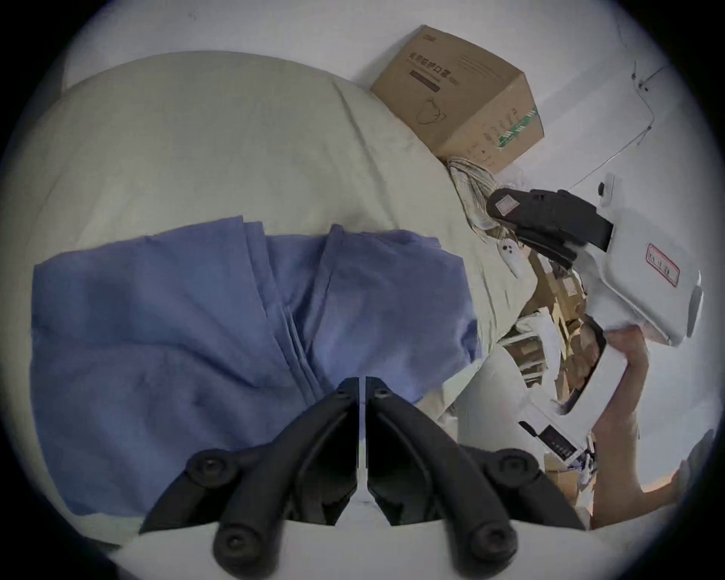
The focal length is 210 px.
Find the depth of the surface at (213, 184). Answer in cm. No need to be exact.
Around 15cm.

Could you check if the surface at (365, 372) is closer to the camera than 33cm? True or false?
True

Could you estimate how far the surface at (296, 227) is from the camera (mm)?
Maybe 189mm.

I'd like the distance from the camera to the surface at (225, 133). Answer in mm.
It's roughly 184mm from the lens.

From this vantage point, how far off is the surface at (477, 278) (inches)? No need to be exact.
The surface at (477, 278) sits about 14in away.

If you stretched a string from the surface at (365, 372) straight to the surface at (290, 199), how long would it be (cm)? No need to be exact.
About 18cm.

